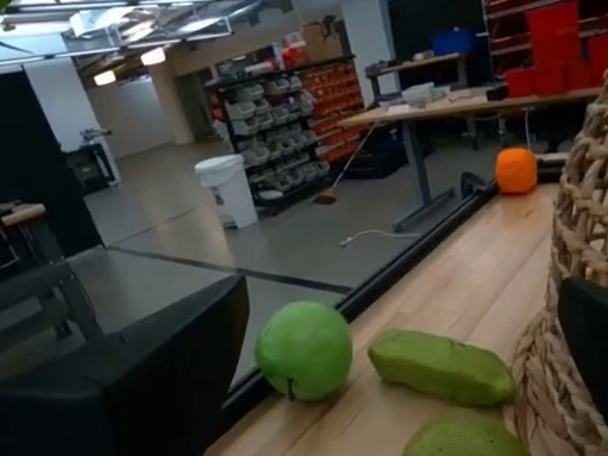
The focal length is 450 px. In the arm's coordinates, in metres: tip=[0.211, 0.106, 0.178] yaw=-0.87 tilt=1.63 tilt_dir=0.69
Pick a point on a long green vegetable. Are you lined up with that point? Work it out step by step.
Long green vegetable: pixel (442, 367)
Going straight down, the gripper lands: below the image
Gap right in the image: about 0.012 m
Gap up in the image: about 0.189 m
Image right, in the arm's axes = (cos(yaw), sin(yaw)) = (cos(-0.87), sin(-0.87)) = (0.645, -0.764)
Image up, in the arm's axes = (-sin(yaw), cos(yaw)) = (0.764, 0.645)
Move = gap right * image right + gap up * image up = 0.012 * (0.645, -0.764) + 0.189 * (0.764, 0.645) = (0.152, 0.113) m
Goal = tip + move = (0.211, 0.106) + (0.152, 0.113) = (0.363, 0.219) m
Distance to move = sqrt(0.152^2 + 0.113^2) = 0.189 m
Lined up (within 0.02 m)? 0.189 >= 0.02, so no
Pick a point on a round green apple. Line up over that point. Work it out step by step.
Round green apple: pixel (305, 350)
Going straight down, the gripper lands: below the image
Gap right in the image: about -0.090 m
Gap up in the image: about 0.212 m
Image right, in the arm's axes = (cos(yaw), sin(yaw)) = (cos(-0.87), sin(-0.87)) = (0.645, -0.764)
Image up, in the arm's axes = (-sin(yaw), cos(yaw)) = (0.764, 0.645)
Move = gap right * image right + gap up * image up = -0.090 * (0.645, -0.764) + 0.212 * (0.764, 0.645) = (0.104, 0.206) m
Goal = tip + move = (0.211, 0.106) + (0.104, 0.206) = (0.315, 0.312) m
Distance to move = sqrt(0.104^2 + 0.206^2) = 0.231 m
Lined up to begin with (within 0.02 m)? 0.231 >= 0.02, so no
